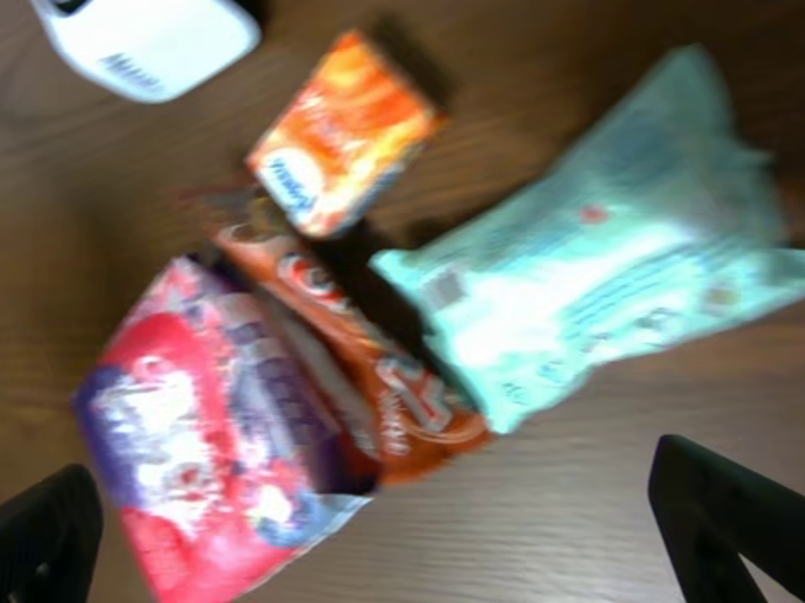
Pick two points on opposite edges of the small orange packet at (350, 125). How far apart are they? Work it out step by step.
Physical span: about 7.3 cm
Opposite edges: (281, 205), (397, 73)
Span in pixels = sqrt((397 - 281)^2 + (205 - 73)^2) = 176 px
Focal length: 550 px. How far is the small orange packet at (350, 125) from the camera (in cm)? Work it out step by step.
Distance = focal length * physical span / span in pixels = 550 * 7.3 / 176 = 22.8 cm
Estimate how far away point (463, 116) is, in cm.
22.3
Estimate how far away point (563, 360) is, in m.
0.178
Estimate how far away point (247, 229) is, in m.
0.236
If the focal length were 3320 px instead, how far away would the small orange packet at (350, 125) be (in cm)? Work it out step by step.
Distance = focal length * physical span / span in pixels = 3320 * 7.3 / 176 = 137.7 cm
